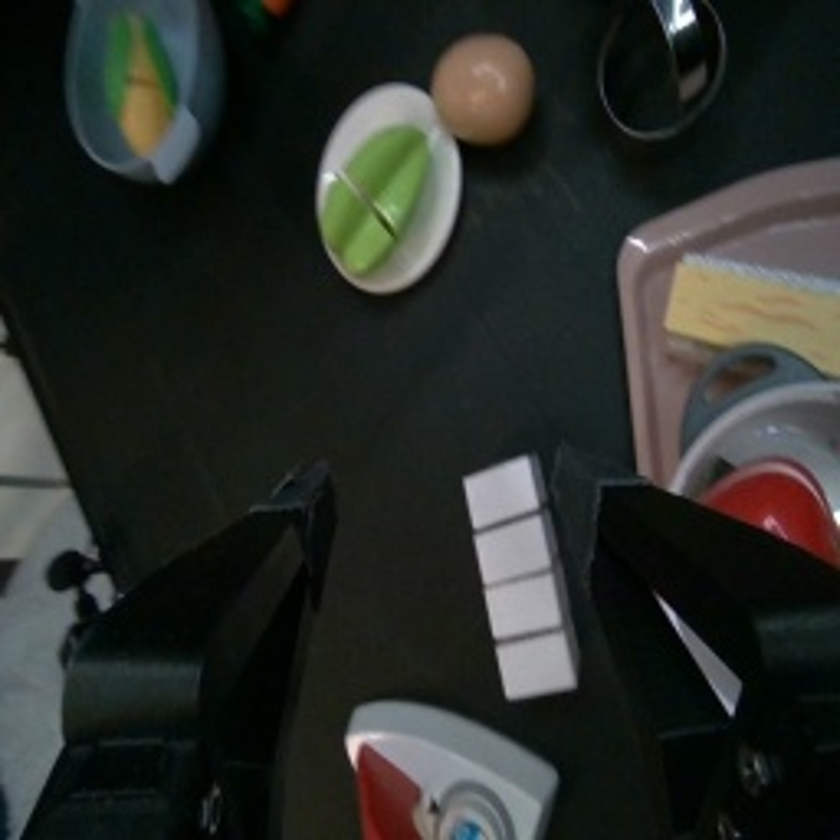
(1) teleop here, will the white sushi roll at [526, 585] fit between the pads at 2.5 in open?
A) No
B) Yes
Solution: B
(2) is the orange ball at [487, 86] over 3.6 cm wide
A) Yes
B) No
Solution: A
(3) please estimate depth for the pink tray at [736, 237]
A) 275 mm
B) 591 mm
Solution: A
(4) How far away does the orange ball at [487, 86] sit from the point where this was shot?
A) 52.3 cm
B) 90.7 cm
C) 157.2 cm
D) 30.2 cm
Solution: D
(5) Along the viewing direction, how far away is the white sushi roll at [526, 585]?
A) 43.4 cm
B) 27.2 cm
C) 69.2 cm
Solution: B
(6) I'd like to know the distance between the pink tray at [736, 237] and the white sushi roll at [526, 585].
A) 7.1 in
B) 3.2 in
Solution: A
